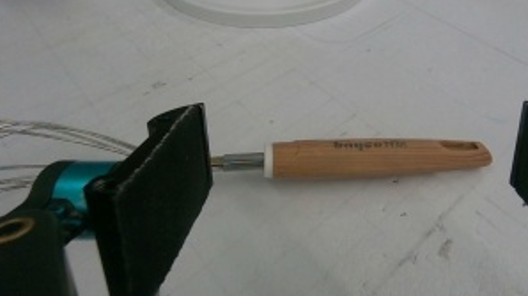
What's the span of the wooden handle along its longest direction (cm)? Roughly is fine. Digits only. 12
Before I do anything, I need to know how wide the wooden handle is. Measure in cm. Roughly is fine. Digits only. 2
For this image, determine the depth of the wooden handle. Measure in cm. Roughly is fine. Digits only. 19
